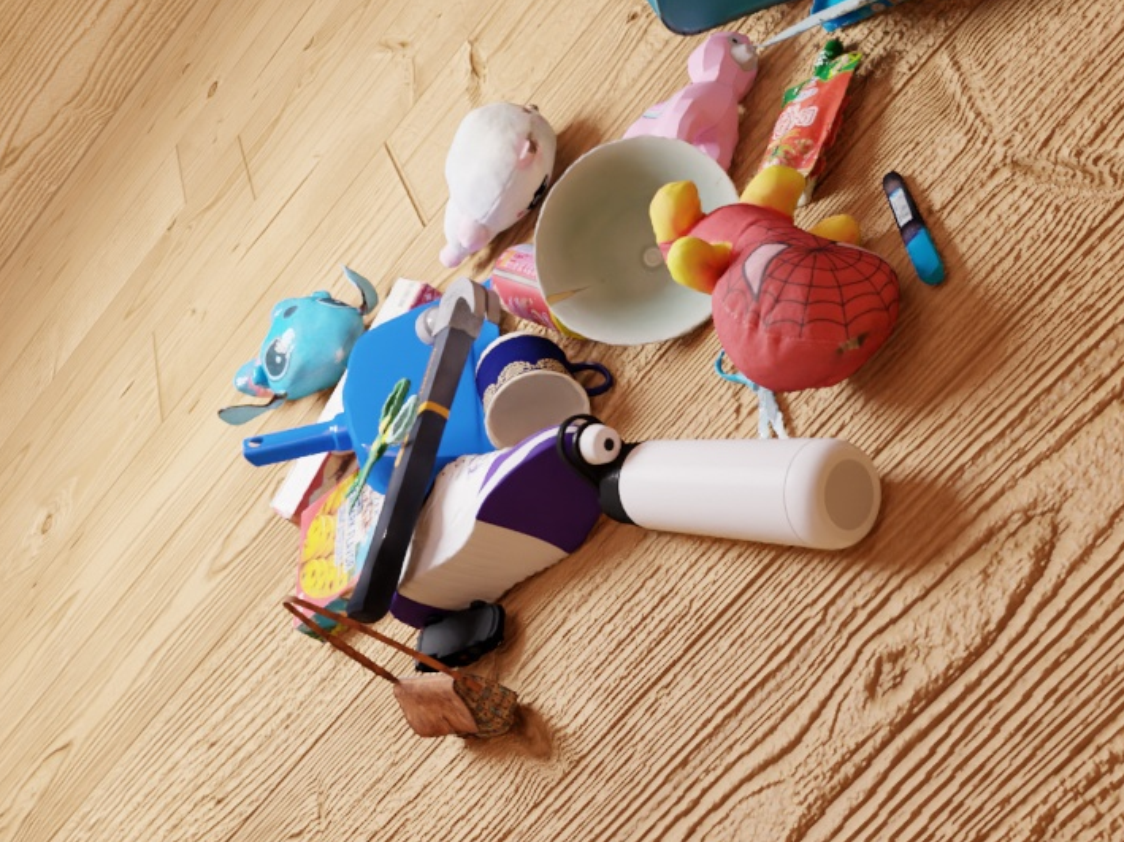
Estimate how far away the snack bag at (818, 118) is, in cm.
113.8
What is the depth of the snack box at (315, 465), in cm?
146.8
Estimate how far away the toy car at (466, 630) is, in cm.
114.9
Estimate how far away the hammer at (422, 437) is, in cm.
120.2
